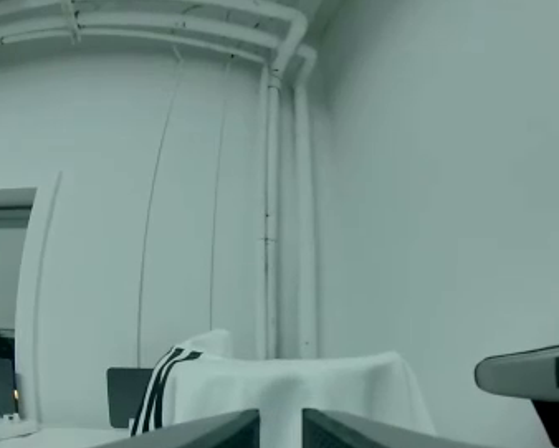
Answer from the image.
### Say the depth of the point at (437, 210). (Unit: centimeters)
Its depth is about 84cm.

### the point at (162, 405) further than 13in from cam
no

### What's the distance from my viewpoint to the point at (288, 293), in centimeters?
116cm or so.

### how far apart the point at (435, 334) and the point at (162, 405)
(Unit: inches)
About 35in, straight-line.

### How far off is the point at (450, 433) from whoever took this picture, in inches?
The point at (450, 433) sits about 21in away.

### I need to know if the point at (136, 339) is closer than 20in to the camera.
no

